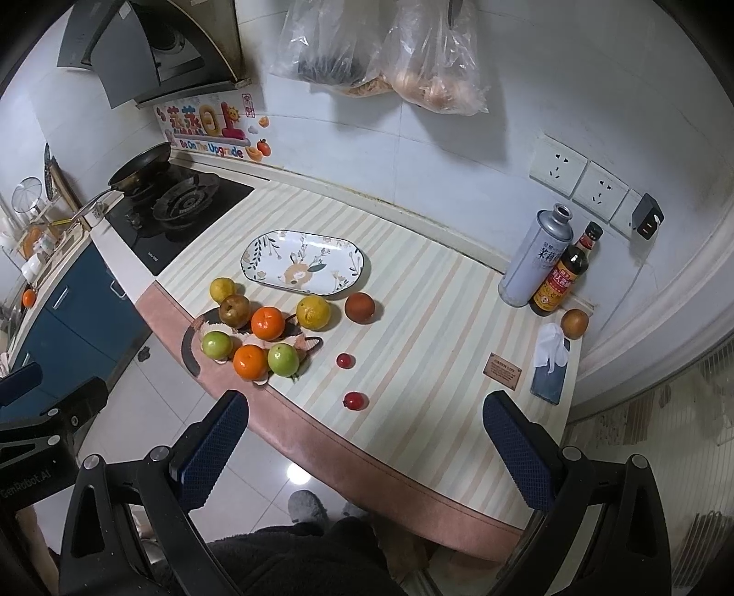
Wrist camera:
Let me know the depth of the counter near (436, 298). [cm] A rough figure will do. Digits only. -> 57
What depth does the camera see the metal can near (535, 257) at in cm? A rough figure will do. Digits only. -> 44
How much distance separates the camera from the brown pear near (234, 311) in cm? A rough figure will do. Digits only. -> 49
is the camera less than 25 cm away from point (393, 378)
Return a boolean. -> False
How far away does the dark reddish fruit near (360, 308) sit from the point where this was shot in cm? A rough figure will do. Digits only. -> 50
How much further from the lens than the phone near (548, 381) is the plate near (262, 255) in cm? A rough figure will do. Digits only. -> 16
